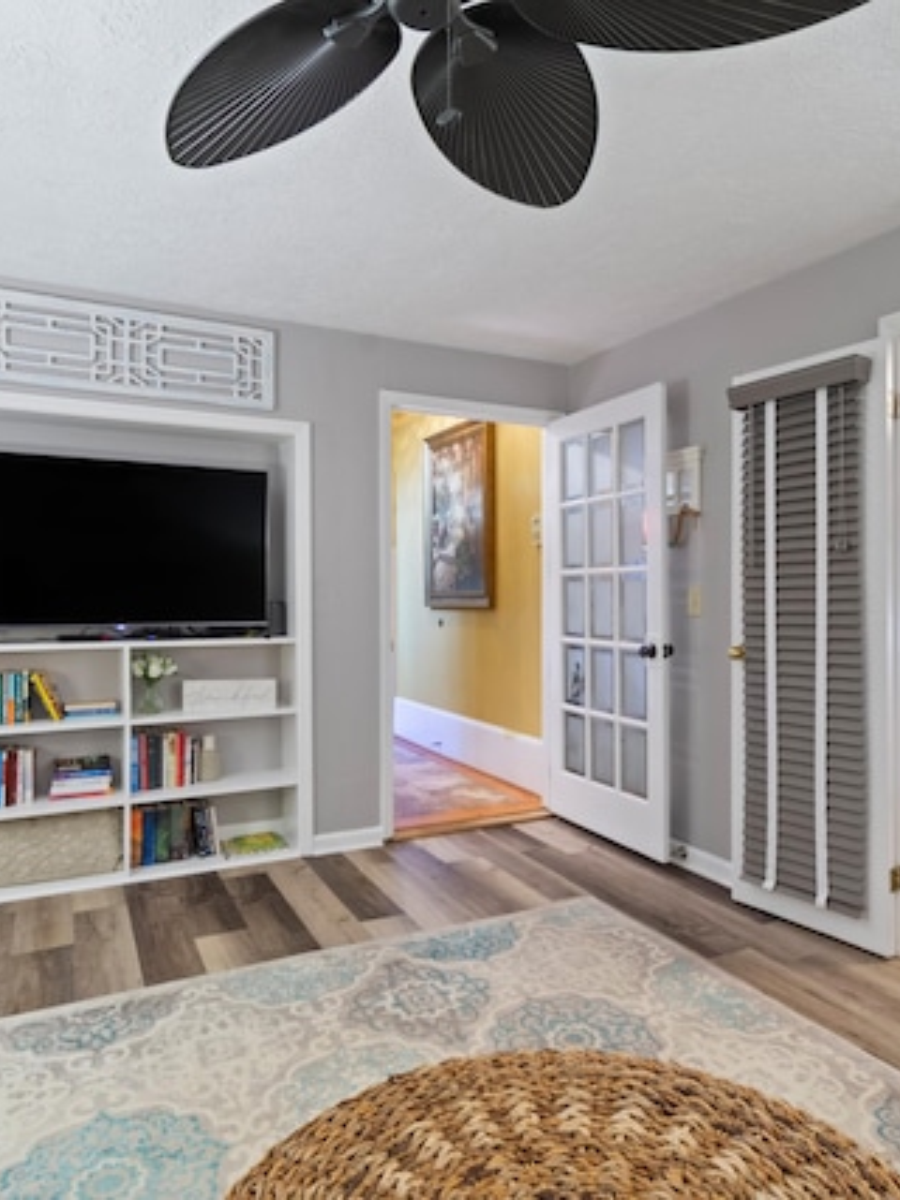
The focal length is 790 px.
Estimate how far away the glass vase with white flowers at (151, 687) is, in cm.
341.8
